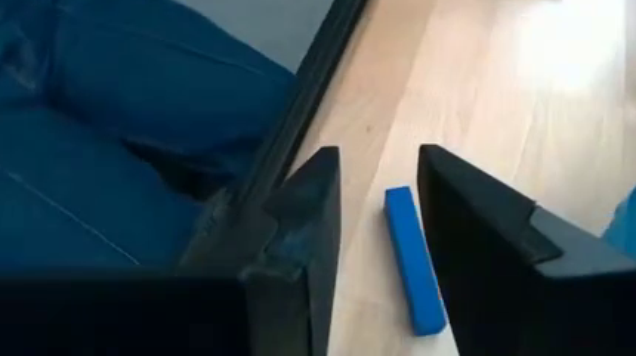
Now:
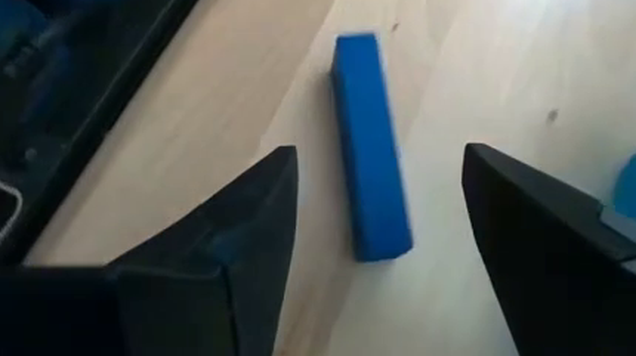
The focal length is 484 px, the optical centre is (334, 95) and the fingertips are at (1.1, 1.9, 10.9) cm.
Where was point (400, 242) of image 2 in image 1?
[438, 321]
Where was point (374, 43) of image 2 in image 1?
[409, 192]
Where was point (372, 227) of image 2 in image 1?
[420, 310]
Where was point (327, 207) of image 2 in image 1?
[391, 301]
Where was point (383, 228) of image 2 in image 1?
[426, 311]
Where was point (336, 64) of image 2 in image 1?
[386, 205]
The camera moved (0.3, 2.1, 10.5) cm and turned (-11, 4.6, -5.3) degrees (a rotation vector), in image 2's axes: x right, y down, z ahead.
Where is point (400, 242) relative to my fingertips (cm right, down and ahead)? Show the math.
Same point in image 1: (438, 321)
Lens distortion: small
With the camera's turn undone = (438, 321) rotated by (11, -4.6, 5.3) degrees = (377, 220)
Disparity in x = 377 − 400 = -23 px
Pixels from centre = 377 − 334 = 43 px
Depth = (focal length × move right − pixels from centre × move ahead) / disparity = (484 × 0.3 − 43 × 10.5) / (-23) = (145.2 − 451.5) / (-23) = -306.3 / (-23) = 13.3 cm
Right of the camera = (x − centre x) × depth / focal length = (400 − 334) × 13.3 / 484 = 1.8 cm
Down from the camera = (y − centre y) × depth / focal length = (242 − 95) × 13.3 / 484 = 4.0 cm
From the fingertips = (right, down, depth) − fingertips = (1.8, 4.0, 13.3) − (1.1, 1.9, 10.9) = (0.7, 2.1, 2.4) cm
Between the fingers? no
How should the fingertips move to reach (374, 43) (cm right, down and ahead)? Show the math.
Same point in image 1: (409, 192)
Lens distortion: small
With the camera's turn undone = (409, 192) rotated by (11, -4.6, 5.3) degrees = (364, 102)
Disparity in y = 102 − 43 = 59 px
Pixels from centre = 102 − 95 = 7 px
Depth = (focal length × move down − pixels from centre × move ahead) / disparity = (484 × 2.1 − 7 × 10.5) / 59 = (1016.4 − 73.5) / 59 = 942.9 / 59 = 16.0 cm
Right of the camera = (x − centre x) × depth / focal length = (374 − 334) × 16.0 / 484 = 1.3 cm
Down from the camera = (y − centre y) × depth / focal length = (43 − 95) × 16.0 / 484 = -1.7 cm
From the fingertips = (right, down, depth) − fingertips = (1.3, -1.7, 16.0) − (1.1, 1.9, 10.9) = (0.2, -3.6, 5.1) cm
Between the fingers? no
